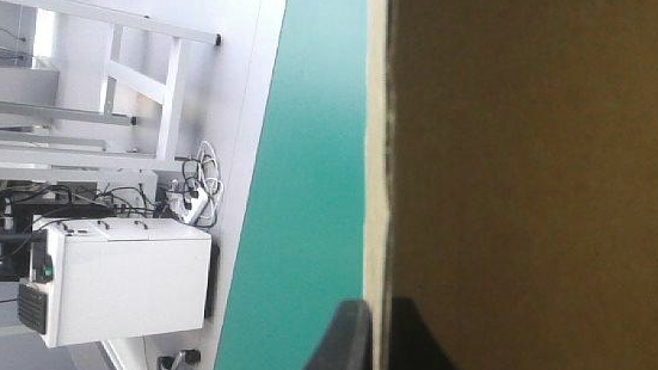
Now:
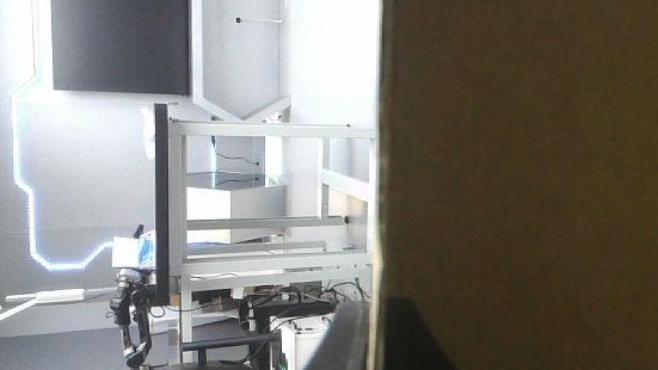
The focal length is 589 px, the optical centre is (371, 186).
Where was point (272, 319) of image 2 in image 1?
[36, 218]
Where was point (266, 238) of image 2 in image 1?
[28, 128]
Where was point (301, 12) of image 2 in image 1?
out of view
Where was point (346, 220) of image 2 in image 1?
[133, 120]
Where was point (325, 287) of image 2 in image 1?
[101, 189]
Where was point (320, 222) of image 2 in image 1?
[101, 119]
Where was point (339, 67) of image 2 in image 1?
out of view
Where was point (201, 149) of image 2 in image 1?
out of view
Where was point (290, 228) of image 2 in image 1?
[61, 120]
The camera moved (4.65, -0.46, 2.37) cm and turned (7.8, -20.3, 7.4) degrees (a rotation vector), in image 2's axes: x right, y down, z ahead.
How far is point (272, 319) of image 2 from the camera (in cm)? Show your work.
Match in image 1: (36, 218)
Lens distortion: small
Corrected for the turn = (36, 218) rotated by (-7.8, 20.3, -7.4) degrees = (281, 318)
Shift in x = 281 - 272 = 9 px, too small to triangulate
Depth by eye ~ 253.4 cm
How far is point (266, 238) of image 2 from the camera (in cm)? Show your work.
Match in image 1: (28, 128)
Lens distortion: small
Corrected for the turn = (28, 128) rotated by (-7.8, 20.3, -7.4) degrees = (269, 238)
Shift in x = 269 - 266 = 3 px, too small to triangulate
Depth by eye ~ 360.5 cm
